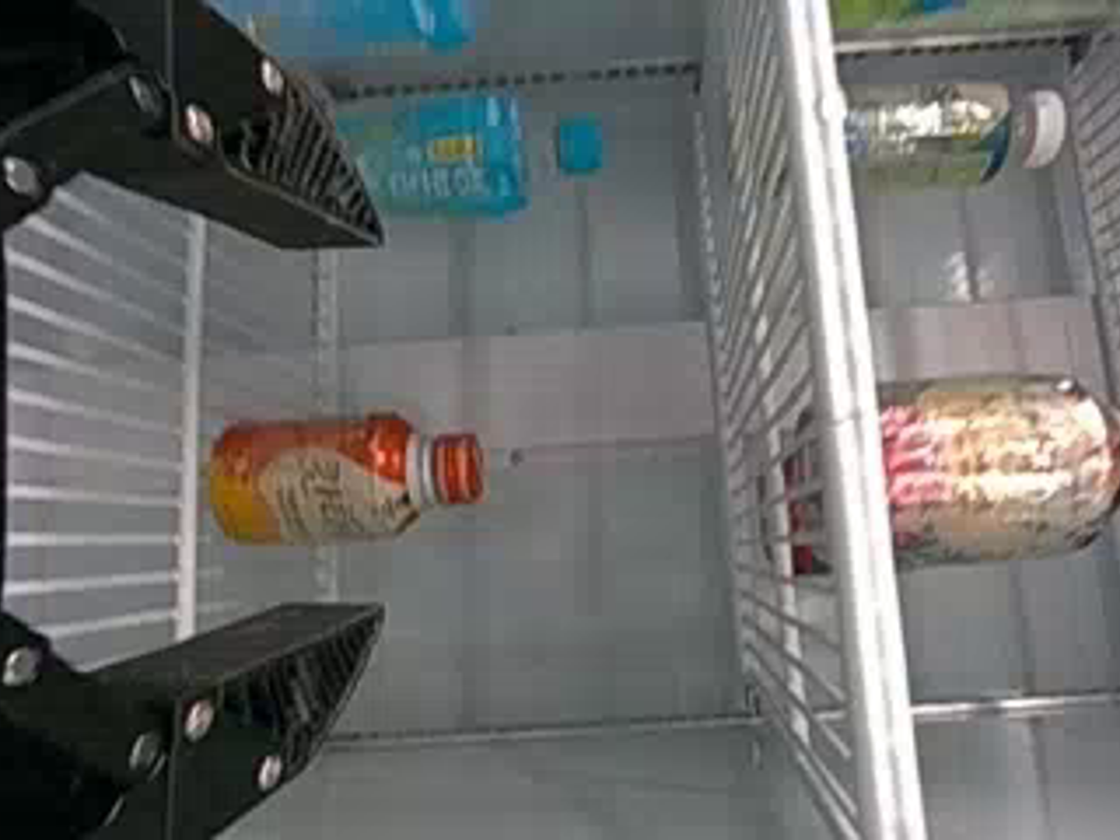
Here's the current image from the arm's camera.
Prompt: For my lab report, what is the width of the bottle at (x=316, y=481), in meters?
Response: 0.06 m or so.

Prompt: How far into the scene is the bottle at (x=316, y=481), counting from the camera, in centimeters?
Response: Estimated at 37 cm.

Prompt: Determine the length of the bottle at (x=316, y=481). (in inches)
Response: Approximately 5 in.

